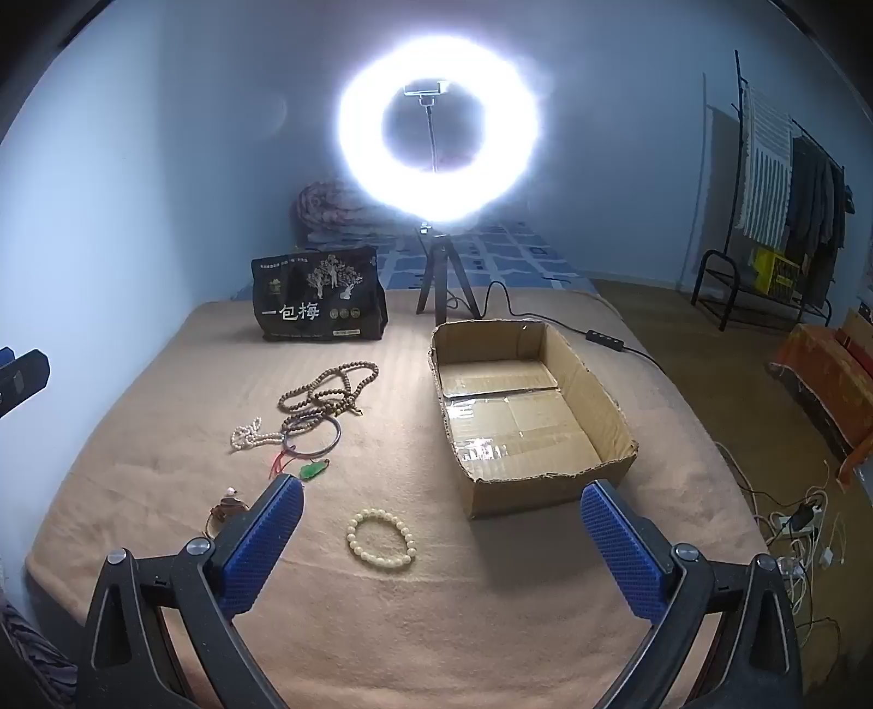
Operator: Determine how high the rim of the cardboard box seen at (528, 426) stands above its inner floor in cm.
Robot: 5.9cm
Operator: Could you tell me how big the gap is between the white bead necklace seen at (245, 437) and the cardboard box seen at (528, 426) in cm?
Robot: 19.8cm
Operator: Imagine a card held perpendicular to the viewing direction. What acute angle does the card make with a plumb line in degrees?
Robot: 32°
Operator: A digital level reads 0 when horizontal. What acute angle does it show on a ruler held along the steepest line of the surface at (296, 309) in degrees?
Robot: 71°
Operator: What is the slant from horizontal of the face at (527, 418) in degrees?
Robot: 1°
